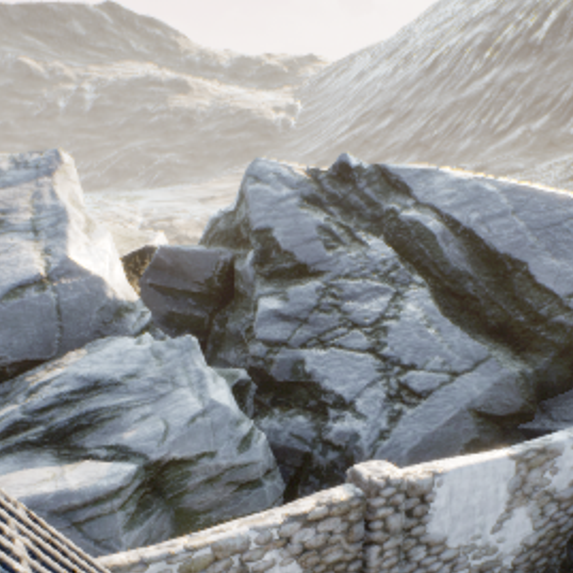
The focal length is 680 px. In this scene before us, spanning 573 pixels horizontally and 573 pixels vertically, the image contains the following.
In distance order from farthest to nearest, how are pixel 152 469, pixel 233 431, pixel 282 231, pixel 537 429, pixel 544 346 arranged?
pixel 282 231 > pixel 544 346 > pixel 537 429 > pixel 233 431 > pixel 152 469

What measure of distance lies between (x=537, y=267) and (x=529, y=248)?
0.70 meters

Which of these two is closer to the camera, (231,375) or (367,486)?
(367,486)

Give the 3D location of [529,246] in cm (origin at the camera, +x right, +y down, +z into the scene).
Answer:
(601, -89, 1699)

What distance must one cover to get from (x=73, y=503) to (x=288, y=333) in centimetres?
672

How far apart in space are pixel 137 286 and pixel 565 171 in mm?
44497

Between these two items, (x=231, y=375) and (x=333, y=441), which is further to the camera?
(x=231, y=375)

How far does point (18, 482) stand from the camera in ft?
37.9

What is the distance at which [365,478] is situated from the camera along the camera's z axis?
31.4 feet

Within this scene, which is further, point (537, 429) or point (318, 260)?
point (318, 260)

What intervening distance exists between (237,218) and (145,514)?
11.6 m

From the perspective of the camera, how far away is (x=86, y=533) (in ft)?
35.6

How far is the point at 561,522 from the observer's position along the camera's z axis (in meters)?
12.2

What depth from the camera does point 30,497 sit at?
36.0ft

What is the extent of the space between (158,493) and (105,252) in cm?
822

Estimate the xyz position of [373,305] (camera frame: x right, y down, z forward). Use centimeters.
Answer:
(210, 55, 1630)

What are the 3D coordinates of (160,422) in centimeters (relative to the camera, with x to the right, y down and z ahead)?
(-239, 266, 1287)

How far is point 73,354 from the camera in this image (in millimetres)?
15872

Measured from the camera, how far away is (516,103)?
82.1 metres

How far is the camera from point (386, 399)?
46.0 feet

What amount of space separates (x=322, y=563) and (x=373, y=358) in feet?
20.3

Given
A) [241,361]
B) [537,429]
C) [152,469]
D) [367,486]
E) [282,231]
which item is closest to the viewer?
[367,486]

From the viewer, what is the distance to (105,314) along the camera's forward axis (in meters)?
17.1
